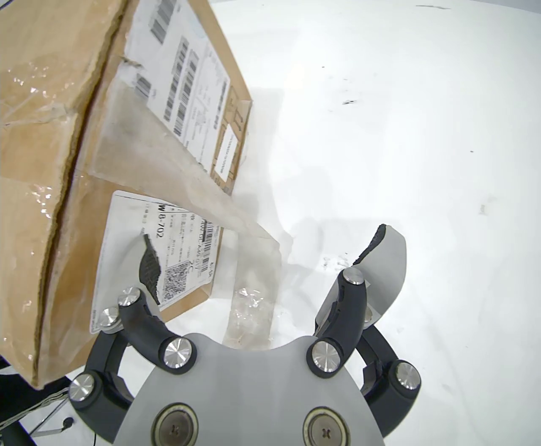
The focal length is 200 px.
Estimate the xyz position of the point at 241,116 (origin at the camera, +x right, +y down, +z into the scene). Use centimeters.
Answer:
(-2.0, -10.9, 21.8)

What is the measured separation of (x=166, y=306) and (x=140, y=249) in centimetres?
8.2

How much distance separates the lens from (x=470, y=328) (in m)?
0.157

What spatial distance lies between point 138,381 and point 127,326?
25.2cm

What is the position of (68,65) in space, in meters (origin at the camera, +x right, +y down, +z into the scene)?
(-0.084, -0.067, 0.082)

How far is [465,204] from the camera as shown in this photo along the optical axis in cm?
16.9

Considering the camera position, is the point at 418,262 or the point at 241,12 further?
the point at 241,12

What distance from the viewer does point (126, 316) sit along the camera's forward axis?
0.071 m

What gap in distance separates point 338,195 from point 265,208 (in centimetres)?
7.7

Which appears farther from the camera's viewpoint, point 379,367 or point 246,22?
point 246,22

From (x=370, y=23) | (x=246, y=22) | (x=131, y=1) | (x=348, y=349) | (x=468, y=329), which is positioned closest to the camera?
(x=348, y=349)

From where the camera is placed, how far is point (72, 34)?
0.281 feet

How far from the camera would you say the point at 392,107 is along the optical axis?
0.639 feet

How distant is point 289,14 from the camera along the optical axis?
0.779ft

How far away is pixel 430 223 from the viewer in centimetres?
17.6

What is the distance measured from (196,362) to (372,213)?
0.190 metres

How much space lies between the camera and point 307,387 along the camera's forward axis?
50 mm

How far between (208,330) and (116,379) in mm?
171

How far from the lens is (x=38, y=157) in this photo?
3.15 inches

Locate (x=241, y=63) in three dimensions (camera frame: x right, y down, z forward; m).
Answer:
(-0.023, -0.194, 0.249)

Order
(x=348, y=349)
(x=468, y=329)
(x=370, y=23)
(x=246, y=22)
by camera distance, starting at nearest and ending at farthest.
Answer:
(x=348, y=349)
(x=468, y=329)
(x=370, y=23)
(x=246, y=22)

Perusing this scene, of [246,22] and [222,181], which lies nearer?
[222,181]

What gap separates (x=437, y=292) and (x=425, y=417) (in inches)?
4.53
